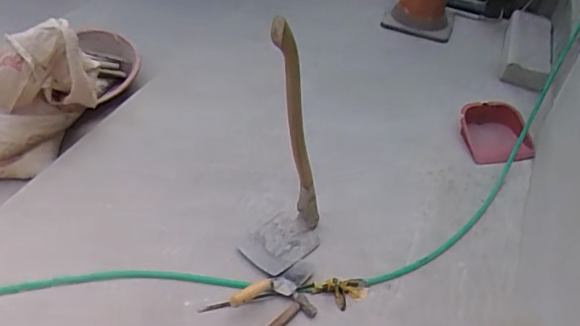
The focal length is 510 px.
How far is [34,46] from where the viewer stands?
163.3 cm

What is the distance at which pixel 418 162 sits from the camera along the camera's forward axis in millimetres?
1850

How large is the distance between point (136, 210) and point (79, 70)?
0.49m

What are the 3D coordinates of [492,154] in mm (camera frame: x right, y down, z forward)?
(764, -32, 1916)

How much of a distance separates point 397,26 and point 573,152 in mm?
1027

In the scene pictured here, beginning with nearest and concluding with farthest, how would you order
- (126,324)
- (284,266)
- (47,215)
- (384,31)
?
(126,324) → (284,266) → (47,215) → (384,31)

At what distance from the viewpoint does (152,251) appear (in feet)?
4.98

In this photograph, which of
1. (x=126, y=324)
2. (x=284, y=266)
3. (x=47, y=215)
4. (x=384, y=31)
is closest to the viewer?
(x=126, y=324)

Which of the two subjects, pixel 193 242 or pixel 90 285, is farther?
pixel 193 242

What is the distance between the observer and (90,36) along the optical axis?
84.21 inches

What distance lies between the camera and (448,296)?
1.48 meters

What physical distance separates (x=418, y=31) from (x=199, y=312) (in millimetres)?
1772

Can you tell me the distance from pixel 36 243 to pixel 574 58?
6.409 feet

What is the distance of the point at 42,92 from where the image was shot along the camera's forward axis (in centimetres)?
172.9

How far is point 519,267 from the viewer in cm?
162.8

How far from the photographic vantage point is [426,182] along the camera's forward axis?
1.79 metres

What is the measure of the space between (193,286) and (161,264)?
5.04 inches

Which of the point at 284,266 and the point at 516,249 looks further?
the point at 516,249

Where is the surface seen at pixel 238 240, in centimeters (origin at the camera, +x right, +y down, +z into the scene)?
(-15.7, 23.8, 155.2)

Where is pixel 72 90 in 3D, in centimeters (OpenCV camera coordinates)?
(-73.4, -24.5, 171.6)

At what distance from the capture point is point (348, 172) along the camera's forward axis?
5.923 ft

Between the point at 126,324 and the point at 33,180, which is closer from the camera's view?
the point at 126,324

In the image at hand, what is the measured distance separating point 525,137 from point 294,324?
3.836 feet
